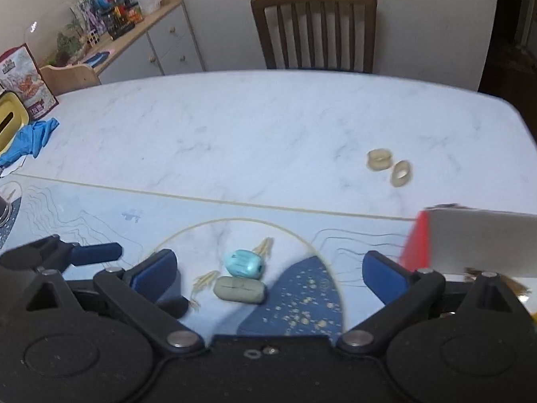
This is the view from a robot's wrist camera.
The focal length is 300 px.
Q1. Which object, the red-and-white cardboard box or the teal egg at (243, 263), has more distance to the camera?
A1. The teal egg is farther.

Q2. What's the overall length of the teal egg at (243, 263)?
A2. Roughly 4.0cm.

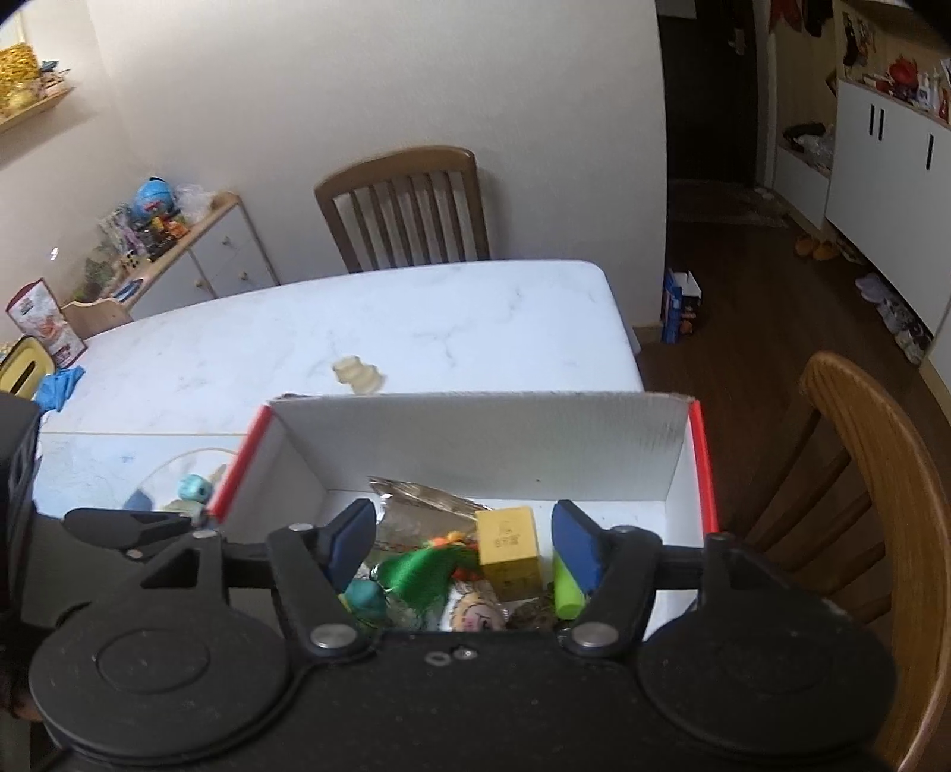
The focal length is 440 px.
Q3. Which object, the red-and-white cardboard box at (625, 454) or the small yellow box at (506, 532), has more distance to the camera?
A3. The red-and-white cardboard box is farther.

